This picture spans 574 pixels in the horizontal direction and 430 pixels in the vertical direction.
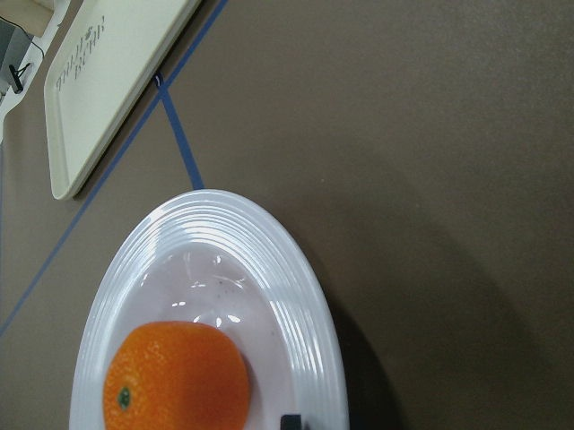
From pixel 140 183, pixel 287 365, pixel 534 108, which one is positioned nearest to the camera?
pixel 534 108

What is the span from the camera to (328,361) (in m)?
0.146

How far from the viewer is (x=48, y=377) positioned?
0.393m

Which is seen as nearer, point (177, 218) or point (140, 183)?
point (177, 218)

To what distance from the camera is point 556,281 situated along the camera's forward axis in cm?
14.0

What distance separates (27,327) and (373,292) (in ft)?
1.432

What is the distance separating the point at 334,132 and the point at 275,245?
0.255ft

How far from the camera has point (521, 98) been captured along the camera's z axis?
0.526ft

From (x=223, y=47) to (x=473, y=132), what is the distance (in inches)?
8.26

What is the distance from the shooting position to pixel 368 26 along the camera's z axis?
8.70 inches

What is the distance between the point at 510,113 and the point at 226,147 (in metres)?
0.176

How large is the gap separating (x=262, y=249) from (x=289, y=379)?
0.058 metres

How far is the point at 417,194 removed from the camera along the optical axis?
18.1 centimetres

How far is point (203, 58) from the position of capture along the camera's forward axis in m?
0.328

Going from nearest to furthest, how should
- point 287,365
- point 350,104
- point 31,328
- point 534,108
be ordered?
point 534,108
point 287,365
point 350,104
point 31,328

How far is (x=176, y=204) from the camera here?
236 mm

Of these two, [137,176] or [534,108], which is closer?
[534,108]

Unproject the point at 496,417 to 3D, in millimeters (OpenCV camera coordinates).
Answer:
(72, 70, 143)

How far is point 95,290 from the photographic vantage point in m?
0.366

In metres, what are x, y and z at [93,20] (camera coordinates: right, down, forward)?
(-0.251, -0.250, 0.534)

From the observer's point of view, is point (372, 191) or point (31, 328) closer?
point (372, 191)

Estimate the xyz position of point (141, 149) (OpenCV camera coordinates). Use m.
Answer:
(-0.130, -0.057, 0.366)

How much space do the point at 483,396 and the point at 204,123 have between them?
0.807ft
